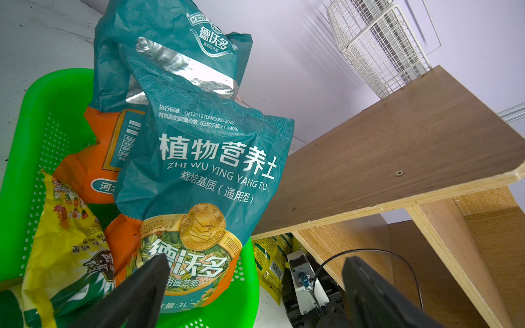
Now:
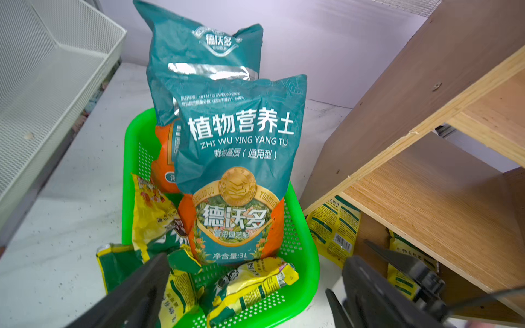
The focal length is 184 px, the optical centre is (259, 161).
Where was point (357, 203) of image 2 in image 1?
[305, 242]
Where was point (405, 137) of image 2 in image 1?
[372, 207]
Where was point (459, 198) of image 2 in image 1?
[370, 243]
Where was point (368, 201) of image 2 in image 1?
[316, 242]
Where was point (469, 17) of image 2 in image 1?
[423, 123]
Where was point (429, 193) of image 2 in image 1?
[354, 237]
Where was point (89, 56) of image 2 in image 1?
out of view
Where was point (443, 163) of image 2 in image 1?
hidden
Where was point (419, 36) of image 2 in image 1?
[376, 111]
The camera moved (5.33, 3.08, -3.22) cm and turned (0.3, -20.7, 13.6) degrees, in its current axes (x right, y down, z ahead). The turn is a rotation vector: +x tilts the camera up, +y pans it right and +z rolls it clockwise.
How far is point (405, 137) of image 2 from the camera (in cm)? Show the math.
Match in image 1: (372, 207)
Lens distortion: small
Corrected for the turn = (372, 207) rotated by (-0.3, 20.7, -13.6) degrees = (510, 178)
Parallax in x = 510 - 405 = 105 px
Pixels from centre = 510 - 259 = 251 px
Depth = (focal length × move right - pixels from centre × move ahead) / parallax = (184 × 5.33 - 251 × (-3.22)) / 105 = (980.72 - (-808.22)) / 105 = 1788.94 / 105 = 17.0 cm
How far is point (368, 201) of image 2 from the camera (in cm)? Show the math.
Match in image 1: (316, 242)
Lens distortion: small
Corrected for the turn = (316, 242) rotated by (-0.3, 20.7, -13.6) degrees = (426, 234)
Parallax in x = 426 - 368 = 58 px
Pixels from centre = 426 - 259 = 167 px
Depth = (focal length × move right - pixels from centre × move ahead) / parallax = (184 × 5.33 - 167 × (-3.22)) / 58 = (980.72 - (-537.74)) / 58 = 1518.46 / 58 = 26.2 cm
